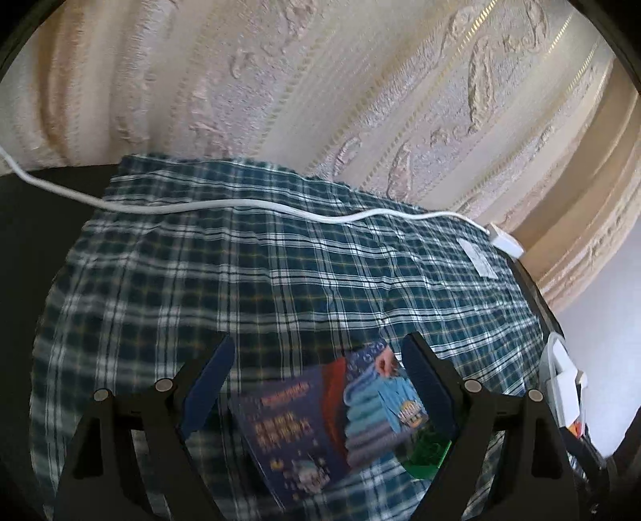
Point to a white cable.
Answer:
(240, 203)

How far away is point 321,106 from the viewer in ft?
0.67

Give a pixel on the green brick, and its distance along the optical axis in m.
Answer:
(427, 455), 0.112 m

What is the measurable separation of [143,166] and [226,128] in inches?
3.83

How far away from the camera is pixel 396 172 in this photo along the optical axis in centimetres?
30.5

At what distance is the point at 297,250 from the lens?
20.6 cm

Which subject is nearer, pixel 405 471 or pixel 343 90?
pixel 405 471

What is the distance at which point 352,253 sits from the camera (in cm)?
23.0

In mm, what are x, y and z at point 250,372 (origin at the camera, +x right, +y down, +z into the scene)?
(-38, 61, 131)

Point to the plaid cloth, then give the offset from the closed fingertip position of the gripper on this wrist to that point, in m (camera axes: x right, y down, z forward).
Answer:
(281, 281), offset (-0.026, -0.025, 0.051)

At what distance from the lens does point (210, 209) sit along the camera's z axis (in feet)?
0.66

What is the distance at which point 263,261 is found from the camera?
7.37 inches

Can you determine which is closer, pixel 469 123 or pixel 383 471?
pixel 383 471

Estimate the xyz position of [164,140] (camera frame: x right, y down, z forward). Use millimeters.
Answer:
(-163, -137, 202)

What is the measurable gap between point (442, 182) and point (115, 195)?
0.41 m

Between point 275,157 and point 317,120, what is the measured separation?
0.07 meters

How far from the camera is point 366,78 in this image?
0.578 feet

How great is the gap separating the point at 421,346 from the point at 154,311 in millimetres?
151

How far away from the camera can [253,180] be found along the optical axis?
247 millimetres

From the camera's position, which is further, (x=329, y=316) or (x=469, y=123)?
(x=469, y=123)

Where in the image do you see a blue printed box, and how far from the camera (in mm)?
(333,417), 104 mm
